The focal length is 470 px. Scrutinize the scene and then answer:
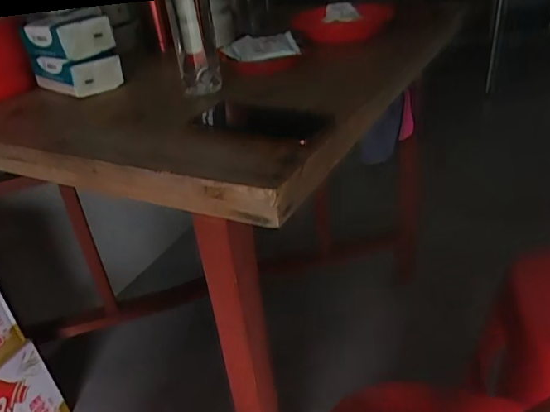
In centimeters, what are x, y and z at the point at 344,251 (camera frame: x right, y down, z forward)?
(21.4, 14.3, 147.4)

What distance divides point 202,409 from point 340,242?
644mm

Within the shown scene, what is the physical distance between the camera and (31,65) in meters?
0.786

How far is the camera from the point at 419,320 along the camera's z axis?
1705mm

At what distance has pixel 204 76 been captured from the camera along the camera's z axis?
28.07 inches

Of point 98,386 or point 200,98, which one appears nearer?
point 200,98

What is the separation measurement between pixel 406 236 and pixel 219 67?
1.057 meters

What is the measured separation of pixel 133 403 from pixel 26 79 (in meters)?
0.954

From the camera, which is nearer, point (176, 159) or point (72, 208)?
point (176, 159)

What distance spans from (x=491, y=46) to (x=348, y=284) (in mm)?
1578

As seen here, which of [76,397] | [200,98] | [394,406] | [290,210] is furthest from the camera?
[76,397]

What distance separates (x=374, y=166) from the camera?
1277 millimetres

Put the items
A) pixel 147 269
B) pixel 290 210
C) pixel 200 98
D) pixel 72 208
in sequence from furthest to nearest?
pixel 147 269 > pixel 72 208 > pixel 200 98 > pixel 290 210

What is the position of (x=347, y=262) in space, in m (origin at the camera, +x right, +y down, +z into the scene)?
(0.228, 0.180, 1.496)

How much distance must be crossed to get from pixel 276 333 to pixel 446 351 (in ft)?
2.216

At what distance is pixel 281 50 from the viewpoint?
29.89 inches

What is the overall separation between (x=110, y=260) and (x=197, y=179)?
116.2 centimetres

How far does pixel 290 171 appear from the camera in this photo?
0.452 meters

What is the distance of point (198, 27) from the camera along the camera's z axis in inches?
25.87

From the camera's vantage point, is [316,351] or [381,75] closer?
[381,75]

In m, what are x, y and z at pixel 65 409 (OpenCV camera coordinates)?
(-0.518, 0.505, 1.125)

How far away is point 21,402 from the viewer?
3.378ft

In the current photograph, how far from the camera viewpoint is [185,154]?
0.480 meters
